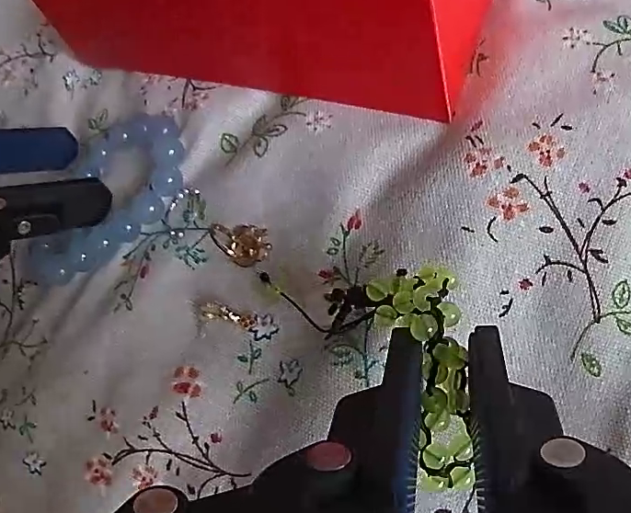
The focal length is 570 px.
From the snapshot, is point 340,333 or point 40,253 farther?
point 40,253

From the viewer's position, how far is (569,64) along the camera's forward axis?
16.2 centimetres

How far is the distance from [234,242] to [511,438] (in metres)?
0.124

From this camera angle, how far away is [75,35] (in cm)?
21.9

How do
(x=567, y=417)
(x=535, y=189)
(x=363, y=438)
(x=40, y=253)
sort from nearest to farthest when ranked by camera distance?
1. (x=363, y=438)
2. (x=567, y=417)
3. (x=535, y=189)
4. (x=40, y=253)

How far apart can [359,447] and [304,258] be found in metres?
0.096

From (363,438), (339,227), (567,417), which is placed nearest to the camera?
(363,438)

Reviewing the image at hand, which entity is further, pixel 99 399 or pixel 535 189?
pixel 99 399

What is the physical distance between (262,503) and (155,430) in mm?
106

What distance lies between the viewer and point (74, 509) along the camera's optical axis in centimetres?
16.7

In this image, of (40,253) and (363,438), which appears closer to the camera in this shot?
(363,438)

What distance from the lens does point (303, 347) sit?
167 millimetres

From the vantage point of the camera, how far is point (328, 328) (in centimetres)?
16.6

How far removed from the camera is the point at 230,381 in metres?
0.171

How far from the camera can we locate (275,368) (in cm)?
16.8

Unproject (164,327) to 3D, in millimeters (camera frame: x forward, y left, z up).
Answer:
(182, 51, -24)

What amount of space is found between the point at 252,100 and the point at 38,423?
142mm

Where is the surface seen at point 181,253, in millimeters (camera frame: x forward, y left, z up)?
(191, 46, 0)

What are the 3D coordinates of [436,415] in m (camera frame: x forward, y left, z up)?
(0.124, -0.026, -0.037)

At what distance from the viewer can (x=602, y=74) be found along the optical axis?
15.7 centimetres

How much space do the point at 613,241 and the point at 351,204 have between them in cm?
8.1

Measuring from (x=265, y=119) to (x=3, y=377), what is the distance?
0.143m

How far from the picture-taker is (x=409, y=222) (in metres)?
0.165
